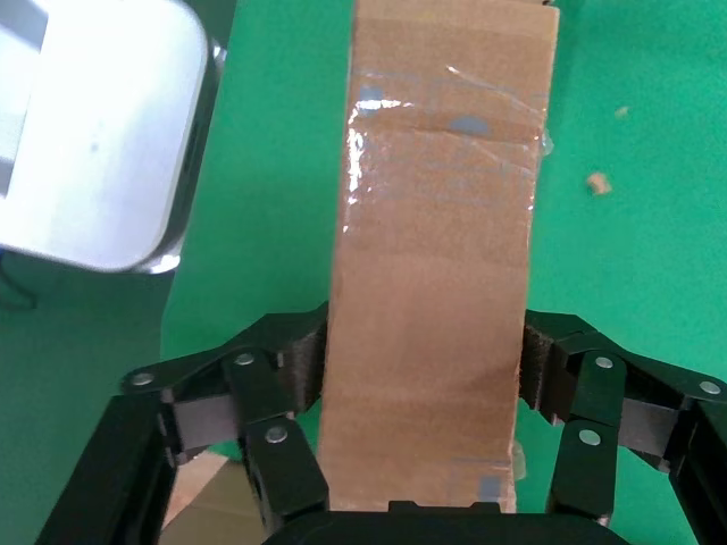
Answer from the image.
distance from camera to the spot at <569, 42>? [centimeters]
Roughly 36.6 cm from the viewpoint.

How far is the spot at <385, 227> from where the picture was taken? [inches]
5.0 in.

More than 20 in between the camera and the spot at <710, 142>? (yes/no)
No

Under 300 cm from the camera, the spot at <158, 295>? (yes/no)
Yes

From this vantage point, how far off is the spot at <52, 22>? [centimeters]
Somewhere near 82.6 cm.

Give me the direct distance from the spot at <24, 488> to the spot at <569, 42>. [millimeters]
It's about 1521 mm.

